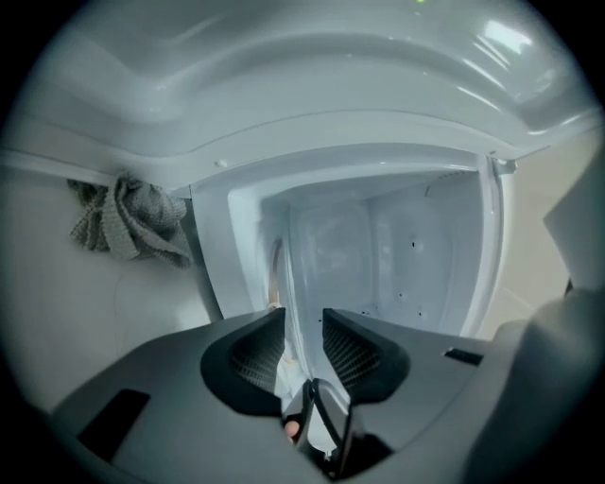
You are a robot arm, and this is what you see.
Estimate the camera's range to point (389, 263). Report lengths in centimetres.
24.9
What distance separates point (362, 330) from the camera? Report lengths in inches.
2.4
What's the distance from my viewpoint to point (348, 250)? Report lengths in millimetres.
298
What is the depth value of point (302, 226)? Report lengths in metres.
0.286
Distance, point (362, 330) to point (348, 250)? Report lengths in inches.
9.7
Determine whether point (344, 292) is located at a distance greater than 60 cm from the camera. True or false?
false
